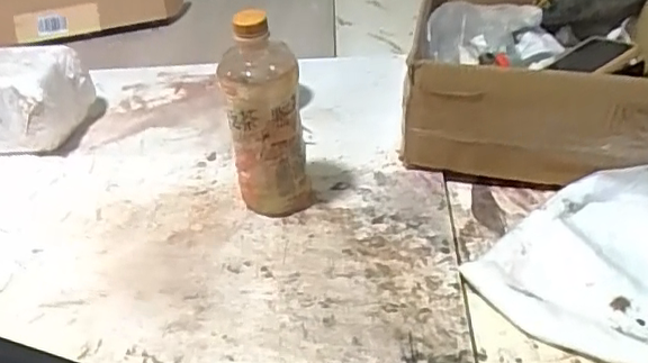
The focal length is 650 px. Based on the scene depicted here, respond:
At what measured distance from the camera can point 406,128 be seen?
0.68 meters

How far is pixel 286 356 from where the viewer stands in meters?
0.51

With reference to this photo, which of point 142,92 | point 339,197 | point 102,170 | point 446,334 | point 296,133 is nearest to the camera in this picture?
point 446,334

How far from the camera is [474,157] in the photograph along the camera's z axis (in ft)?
2.25

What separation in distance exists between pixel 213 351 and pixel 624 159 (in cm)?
42.5

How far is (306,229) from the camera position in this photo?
64.3 cm

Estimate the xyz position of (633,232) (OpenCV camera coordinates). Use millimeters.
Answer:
(276, 45, 605)

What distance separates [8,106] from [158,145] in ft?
0.62

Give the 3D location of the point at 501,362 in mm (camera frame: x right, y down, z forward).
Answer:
(135, 139, 511)

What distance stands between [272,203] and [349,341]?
187 mm

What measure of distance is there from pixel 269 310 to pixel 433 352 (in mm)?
141

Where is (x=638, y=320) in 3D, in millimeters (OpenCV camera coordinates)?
(246, 110, 532)

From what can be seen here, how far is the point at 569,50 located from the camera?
74.9cm

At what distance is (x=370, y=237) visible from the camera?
0.62 meters

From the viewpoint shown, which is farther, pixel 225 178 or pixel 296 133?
pixel 225 178

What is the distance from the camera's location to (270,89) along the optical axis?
58.8 centimetres

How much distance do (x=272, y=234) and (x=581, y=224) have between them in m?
0.29

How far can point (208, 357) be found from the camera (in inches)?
20.16

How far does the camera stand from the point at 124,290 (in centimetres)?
58.2

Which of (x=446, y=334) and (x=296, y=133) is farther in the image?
(x=296, y=133)

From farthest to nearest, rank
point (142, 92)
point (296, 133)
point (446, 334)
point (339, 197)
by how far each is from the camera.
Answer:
1. point (142, 92)
2. point (339, 197)
3. point (296, 133)
4. point (446, 334)

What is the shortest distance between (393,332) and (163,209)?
0.984 feet
